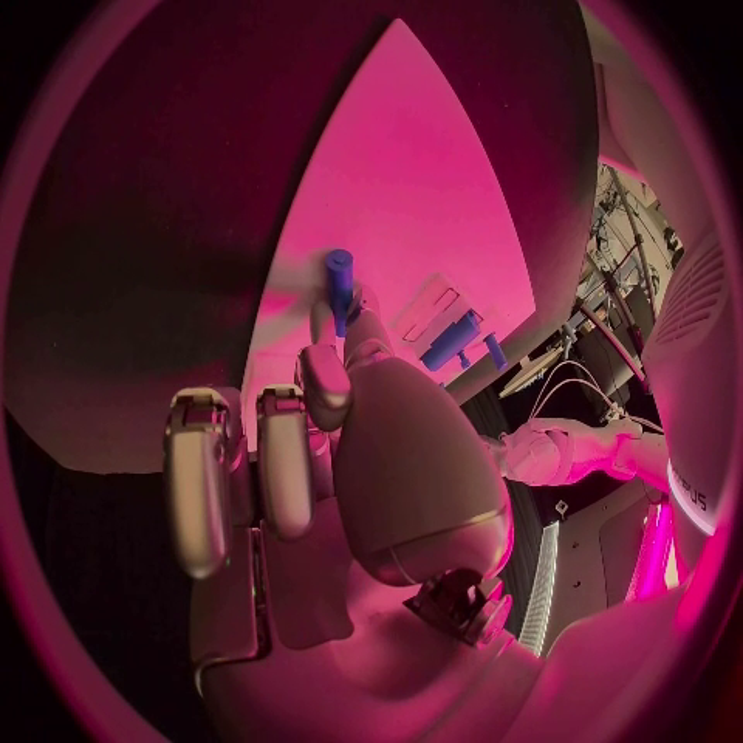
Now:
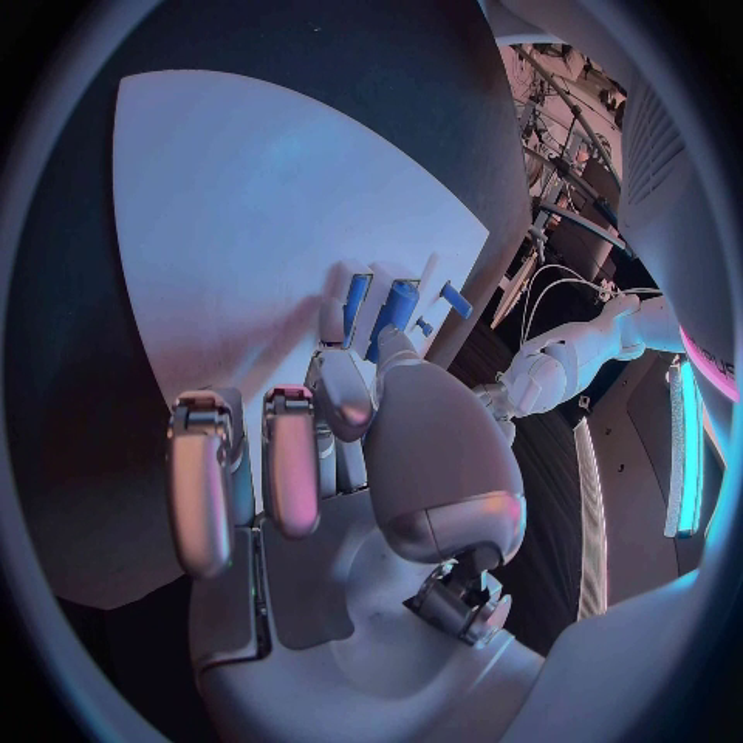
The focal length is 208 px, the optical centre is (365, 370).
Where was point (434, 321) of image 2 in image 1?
[472, 359]
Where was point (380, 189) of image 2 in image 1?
[487, 237]
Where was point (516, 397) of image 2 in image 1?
[512, 459]
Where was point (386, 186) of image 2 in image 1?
[491, 238]
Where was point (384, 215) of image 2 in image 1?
[481, 257]
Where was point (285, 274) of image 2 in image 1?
[409, 258]
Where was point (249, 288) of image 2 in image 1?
[384, 250]
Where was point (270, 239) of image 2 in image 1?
[415, 225]
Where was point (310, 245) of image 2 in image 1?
[433, 248]
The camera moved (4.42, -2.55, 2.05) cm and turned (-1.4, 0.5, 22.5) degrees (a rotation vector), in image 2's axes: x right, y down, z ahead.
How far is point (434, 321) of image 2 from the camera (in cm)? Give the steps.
In image 1: (472, 359)
Lens distortion: too large to triangulate
Depth ≈ 29.9 cm
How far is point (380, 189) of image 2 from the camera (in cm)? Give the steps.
In image 1: (487, 237)
Lens distortion: too large to triangulate
Depth ≈ 10.7 cm
